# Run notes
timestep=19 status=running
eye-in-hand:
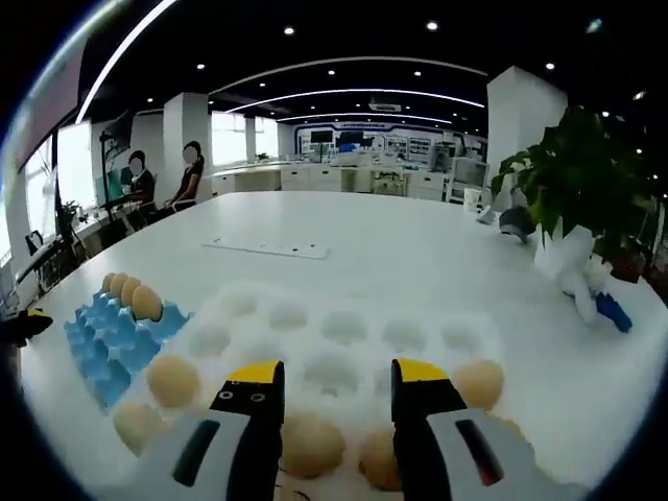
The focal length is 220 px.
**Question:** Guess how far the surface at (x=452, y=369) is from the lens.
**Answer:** That's 0.134 metres.

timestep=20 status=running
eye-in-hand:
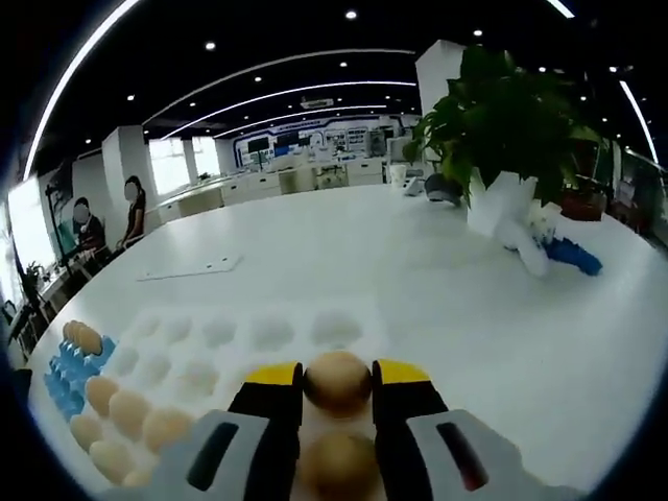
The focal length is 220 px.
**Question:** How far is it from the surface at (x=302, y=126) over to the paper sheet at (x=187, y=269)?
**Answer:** About 6.527 metres.

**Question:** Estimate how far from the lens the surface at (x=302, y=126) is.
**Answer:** That's 5.559 metres.

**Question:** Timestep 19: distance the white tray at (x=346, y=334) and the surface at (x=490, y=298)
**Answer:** Just about 0.229 metres.

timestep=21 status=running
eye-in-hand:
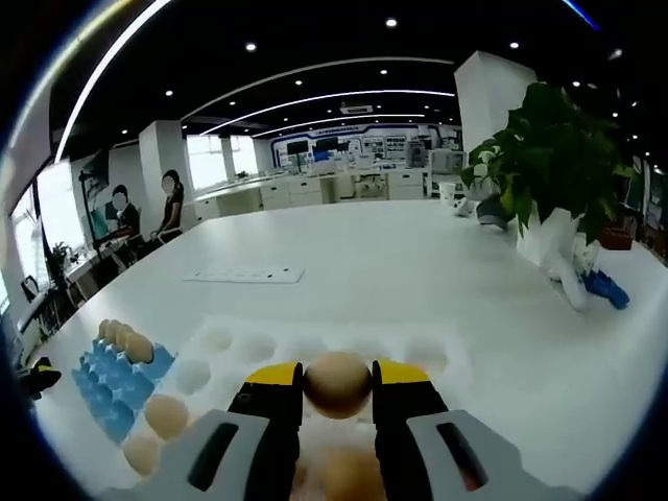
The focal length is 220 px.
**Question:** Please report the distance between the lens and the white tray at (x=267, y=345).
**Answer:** Roughly 0.202 metres from the viewpoint.

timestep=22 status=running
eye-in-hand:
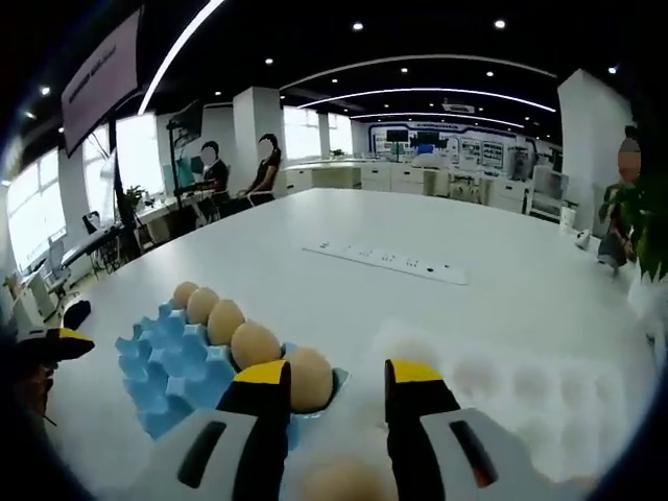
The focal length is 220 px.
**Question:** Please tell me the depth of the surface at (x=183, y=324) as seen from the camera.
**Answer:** The surface at (x=183, y=324) sits about 0.188 metres away.

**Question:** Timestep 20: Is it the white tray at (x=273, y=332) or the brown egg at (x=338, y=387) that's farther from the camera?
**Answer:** The white tray is more distant.

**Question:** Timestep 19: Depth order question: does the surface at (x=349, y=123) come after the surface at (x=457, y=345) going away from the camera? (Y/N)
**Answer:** Y

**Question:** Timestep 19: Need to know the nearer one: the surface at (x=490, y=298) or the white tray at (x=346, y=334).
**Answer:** The white tray at (x=346, y=334).

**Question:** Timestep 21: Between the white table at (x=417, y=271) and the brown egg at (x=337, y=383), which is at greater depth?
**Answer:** Looks like the white table.

